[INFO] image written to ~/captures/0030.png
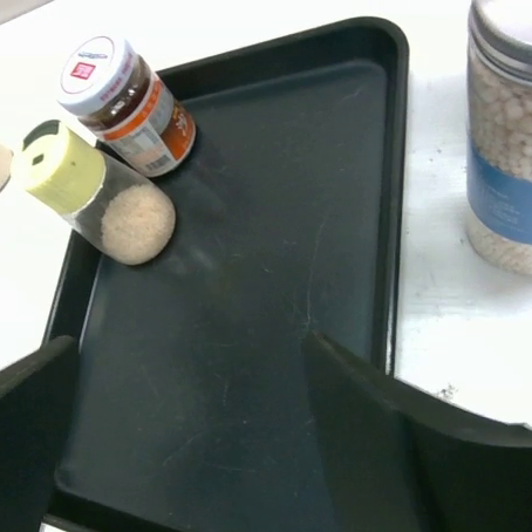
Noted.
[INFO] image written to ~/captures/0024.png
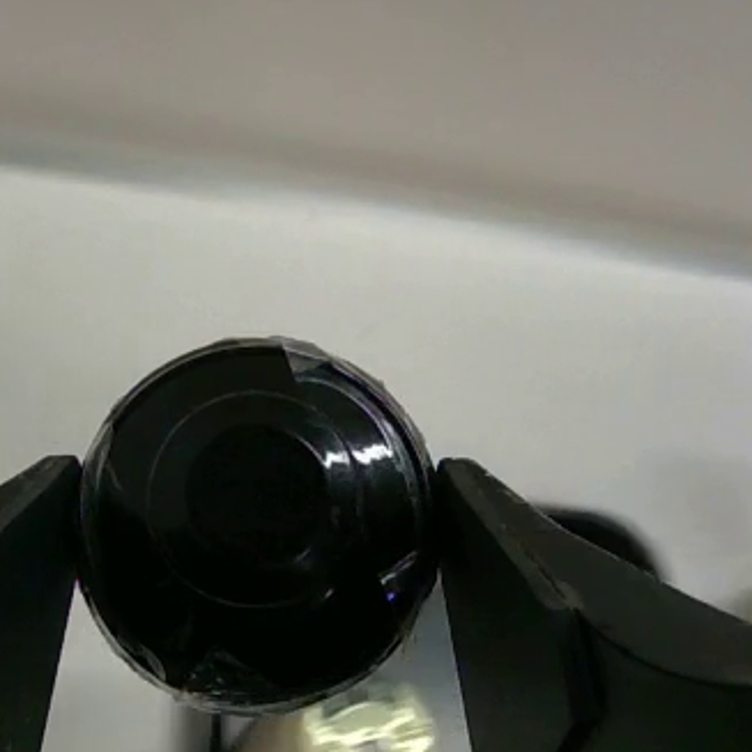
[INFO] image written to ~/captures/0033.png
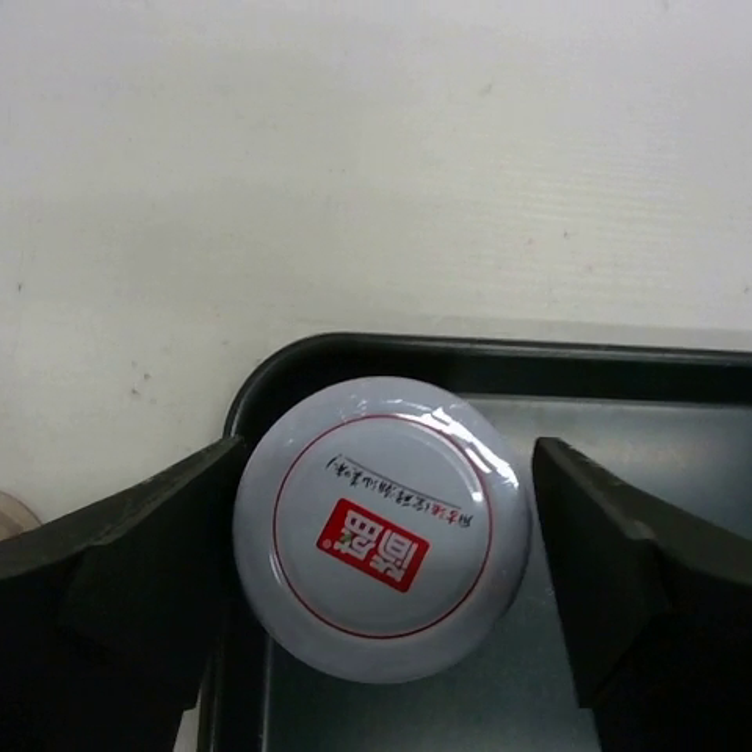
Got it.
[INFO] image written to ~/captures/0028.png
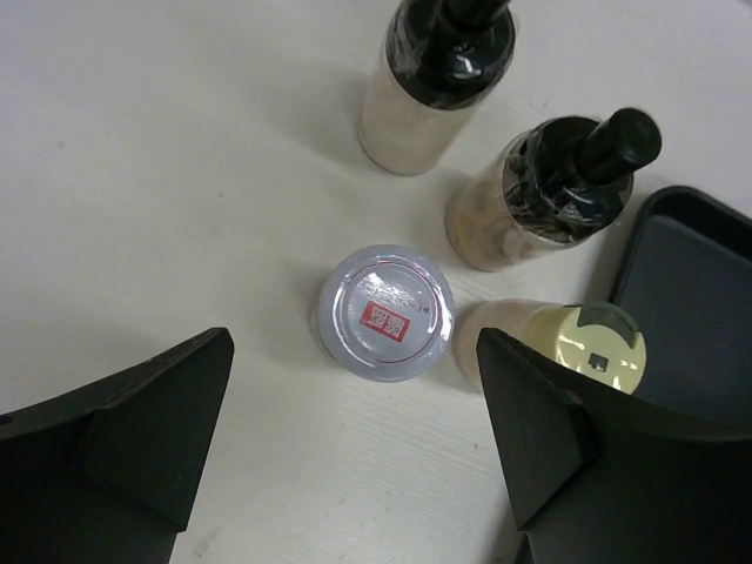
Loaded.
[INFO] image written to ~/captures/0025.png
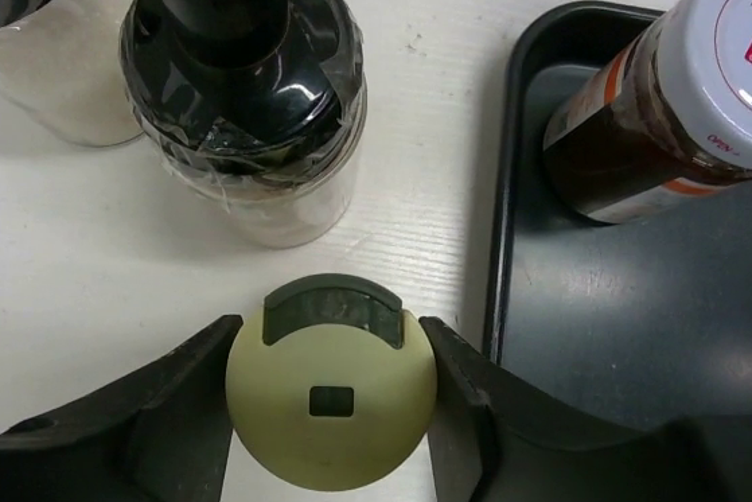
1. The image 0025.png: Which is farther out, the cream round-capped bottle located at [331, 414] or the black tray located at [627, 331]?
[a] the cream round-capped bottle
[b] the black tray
[b] the black tray
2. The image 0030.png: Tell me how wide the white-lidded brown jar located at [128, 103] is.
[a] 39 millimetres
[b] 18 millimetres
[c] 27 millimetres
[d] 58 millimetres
[d] 58 millimetres
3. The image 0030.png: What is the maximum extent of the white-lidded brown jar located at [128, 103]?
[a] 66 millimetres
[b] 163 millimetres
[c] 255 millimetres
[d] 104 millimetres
[d] 104 millimetres
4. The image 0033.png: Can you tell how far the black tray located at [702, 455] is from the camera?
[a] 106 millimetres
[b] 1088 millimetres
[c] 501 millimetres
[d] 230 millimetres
[d] 230 millimetres
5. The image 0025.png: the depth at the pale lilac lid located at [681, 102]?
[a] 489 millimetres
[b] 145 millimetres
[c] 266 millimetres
[b] 145 millimetres
